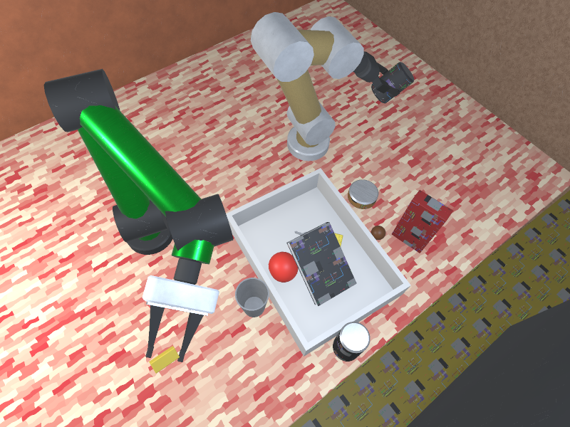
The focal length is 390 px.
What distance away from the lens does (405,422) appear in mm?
1680

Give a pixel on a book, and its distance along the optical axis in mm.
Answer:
[321, 263], 976 mm

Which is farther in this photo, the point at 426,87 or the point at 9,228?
the point at 426,87

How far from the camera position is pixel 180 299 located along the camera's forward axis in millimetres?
717

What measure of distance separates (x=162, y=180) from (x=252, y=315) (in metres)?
0.40

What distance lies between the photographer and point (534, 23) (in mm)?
1078

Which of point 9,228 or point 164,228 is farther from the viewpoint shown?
point 9,228

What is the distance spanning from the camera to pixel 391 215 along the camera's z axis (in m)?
1.13

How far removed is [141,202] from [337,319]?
55.6 centimetres

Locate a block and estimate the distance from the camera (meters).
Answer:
(164, 359), 0.709 meters

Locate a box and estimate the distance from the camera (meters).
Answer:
(421, 221), 0.968 meters

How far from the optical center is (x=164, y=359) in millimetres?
710

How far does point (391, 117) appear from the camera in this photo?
1.31 m

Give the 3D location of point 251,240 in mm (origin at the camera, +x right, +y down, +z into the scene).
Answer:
(-93, 73, 1076)

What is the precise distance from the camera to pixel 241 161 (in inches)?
47.54

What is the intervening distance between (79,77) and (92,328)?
0.58 meters

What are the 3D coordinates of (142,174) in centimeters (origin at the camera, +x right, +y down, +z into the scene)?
(-26.9, -7.3, 74.0)

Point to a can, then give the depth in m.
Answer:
(395,80), 1.165 m

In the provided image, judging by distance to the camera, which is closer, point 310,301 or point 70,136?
point 310,301

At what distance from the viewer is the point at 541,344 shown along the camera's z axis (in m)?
1.29

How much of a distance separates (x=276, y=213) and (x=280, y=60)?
0.44m
